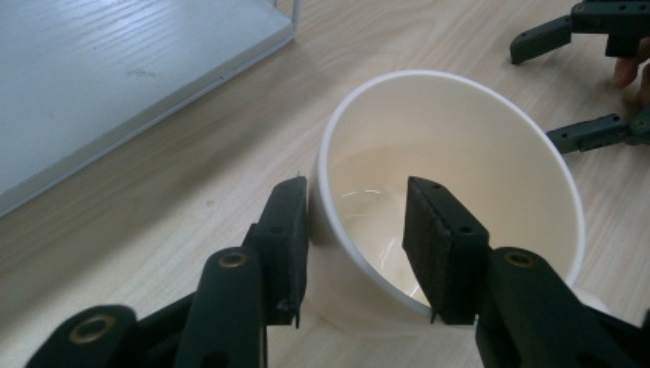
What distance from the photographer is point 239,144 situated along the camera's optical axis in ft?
0.622

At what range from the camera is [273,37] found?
209mm

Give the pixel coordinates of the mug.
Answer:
(476, 154)

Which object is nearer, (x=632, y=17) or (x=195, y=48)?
(x=195, y=48)

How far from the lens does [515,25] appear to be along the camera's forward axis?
28.8cm

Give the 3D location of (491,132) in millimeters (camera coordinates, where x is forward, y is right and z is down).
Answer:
(108, 54, -17)

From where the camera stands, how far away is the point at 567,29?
9.39 inches

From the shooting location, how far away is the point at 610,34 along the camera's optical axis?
9.10 inches

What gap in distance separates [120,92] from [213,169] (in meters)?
0.061

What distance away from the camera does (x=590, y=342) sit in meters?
0.049

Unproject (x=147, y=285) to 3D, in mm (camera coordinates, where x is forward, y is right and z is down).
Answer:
(152, -81, 47)

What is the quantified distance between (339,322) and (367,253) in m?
0.040

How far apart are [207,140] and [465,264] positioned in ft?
0.512

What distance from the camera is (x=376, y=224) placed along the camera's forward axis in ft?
0.599

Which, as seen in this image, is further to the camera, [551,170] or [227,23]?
[227,23]

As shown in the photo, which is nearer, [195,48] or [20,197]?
[20,197]

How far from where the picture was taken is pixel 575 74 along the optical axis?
27.5cm

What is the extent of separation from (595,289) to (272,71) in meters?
0.237
